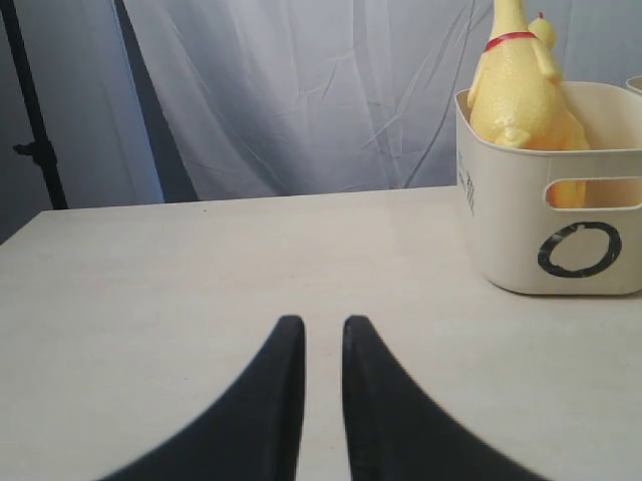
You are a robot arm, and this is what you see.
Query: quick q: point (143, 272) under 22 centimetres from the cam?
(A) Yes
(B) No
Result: (B)
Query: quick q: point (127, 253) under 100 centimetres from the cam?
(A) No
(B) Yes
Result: (B)
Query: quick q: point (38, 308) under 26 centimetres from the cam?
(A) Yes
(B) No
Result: (B)
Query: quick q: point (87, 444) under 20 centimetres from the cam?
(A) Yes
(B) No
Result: (B)
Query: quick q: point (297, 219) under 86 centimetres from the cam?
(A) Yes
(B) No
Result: (A)
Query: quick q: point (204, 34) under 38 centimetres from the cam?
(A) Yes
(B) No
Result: (B)
